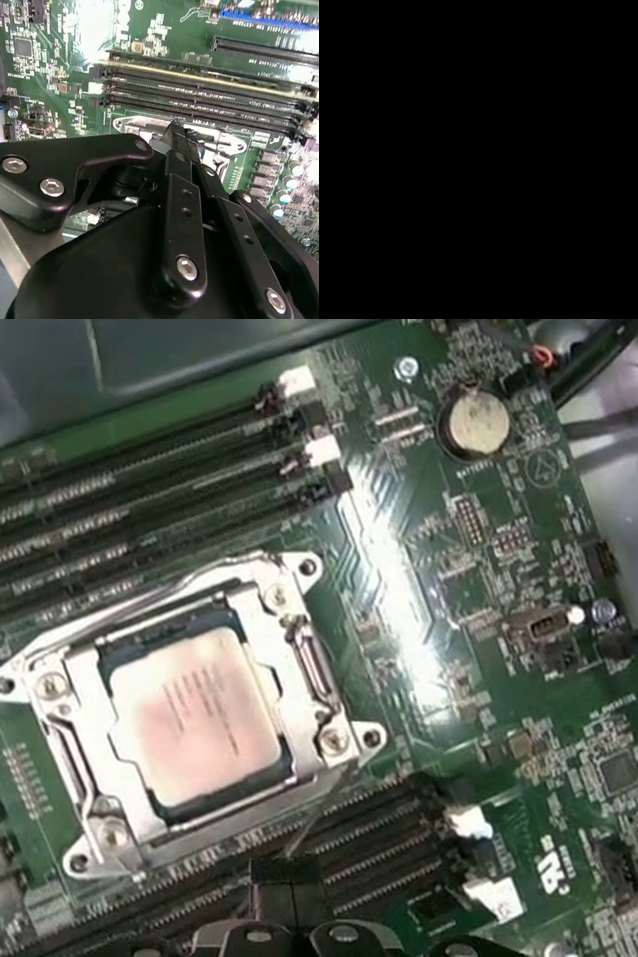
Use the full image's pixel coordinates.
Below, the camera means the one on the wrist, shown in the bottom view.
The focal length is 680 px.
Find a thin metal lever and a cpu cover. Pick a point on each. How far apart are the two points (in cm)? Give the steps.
Thin metal lever: at (323, 802), depth ≈ 20.5 cm
Cpu cover: at (304, 667), depth ≈ 20.0 cm
Offset across the image ≈ 4.2 cm
Depth offset = 20.5 - 20.0 = 0.5 cm
Distance = sqrt(offset across the image^2 + depth offset^2) = sqrt(4.2^2 + 0.5^2) = 4.2 cm
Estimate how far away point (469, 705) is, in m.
0.213
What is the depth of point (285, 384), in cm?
18.7
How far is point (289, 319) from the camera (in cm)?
18.5
